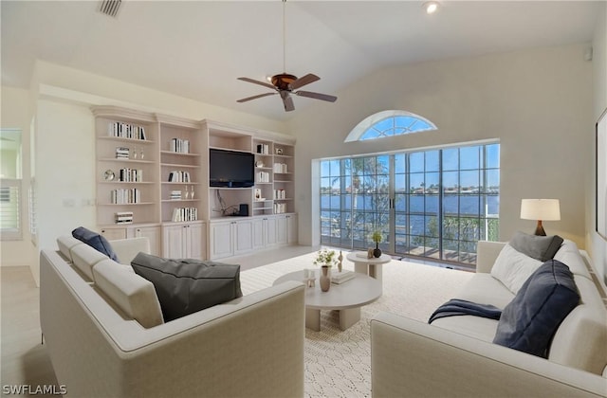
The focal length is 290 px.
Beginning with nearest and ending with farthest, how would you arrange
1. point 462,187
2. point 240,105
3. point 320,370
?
point 320,370, point 462,187, point 240,105

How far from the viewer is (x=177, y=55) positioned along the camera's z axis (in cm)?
434

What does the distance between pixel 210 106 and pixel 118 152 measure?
2.02m

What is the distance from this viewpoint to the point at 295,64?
504cm

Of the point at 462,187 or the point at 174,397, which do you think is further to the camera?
the point at 462,187

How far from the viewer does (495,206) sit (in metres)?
4.77

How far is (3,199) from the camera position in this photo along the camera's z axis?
523 cm

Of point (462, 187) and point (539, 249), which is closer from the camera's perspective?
point (539, 249)

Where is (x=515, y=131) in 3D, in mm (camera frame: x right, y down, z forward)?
(3169, -1014, 4301)

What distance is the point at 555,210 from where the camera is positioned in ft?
10.7

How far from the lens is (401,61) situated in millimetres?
5164

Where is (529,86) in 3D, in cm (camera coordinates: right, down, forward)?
(327, -163, 416)

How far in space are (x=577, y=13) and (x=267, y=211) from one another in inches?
229

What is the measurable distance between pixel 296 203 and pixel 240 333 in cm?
587

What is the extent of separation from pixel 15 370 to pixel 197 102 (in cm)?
470

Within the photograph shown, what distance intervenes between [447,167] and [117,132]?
219 inches

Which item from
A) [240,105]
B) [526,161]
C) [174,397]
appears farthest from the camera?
[240,105]

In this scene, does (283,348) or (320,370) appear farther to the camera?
(320,370)

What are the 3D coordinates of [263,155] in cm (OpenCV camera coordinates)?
(-92, -99, 658)

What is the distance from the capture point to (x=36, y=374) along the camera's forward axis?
2.04 m

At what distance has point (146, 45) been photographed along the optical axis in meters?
4.06

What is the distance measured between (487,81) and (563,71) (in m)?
0.88

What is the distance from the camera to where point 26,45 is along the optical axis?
3.68 metres
